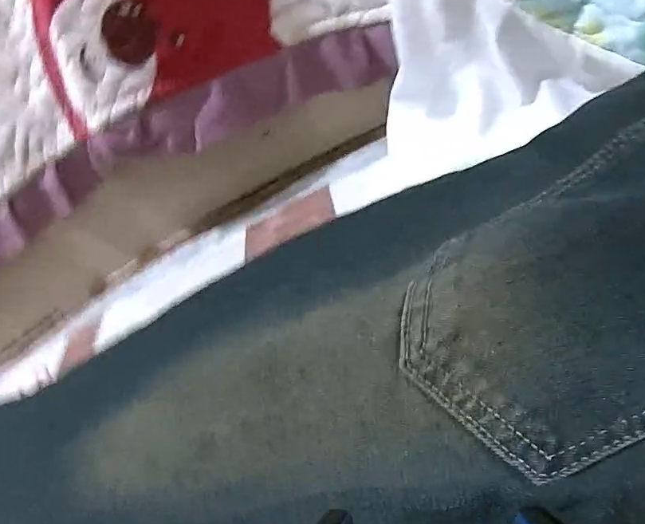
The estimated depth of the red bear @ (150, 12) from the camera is 0.375 m.
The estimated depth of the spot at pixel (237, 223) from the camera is 0.454 m.
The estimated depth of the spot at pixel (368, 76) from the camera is 0.439 m.
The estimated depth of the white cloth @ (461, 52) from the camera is 0.375 m.
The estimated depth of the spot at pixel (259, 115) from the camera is 0.420 m.
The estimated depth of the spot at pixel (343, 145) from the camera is 0.471 m.
